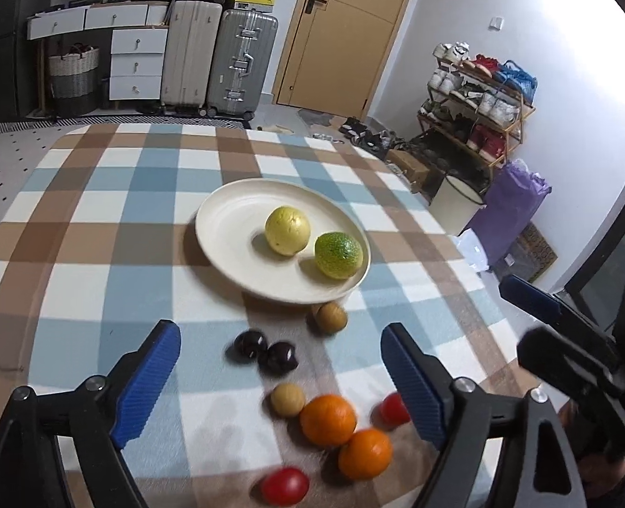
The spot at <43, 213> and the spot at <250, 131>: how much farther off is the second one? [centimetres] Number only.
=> 31.6
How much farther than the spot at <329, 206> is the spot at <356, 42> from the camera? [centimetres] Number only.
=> 155.9
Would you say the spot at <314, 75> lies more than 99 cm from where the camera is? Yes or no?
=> Yes
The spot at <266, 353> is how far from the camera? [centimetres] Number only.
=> 22.1
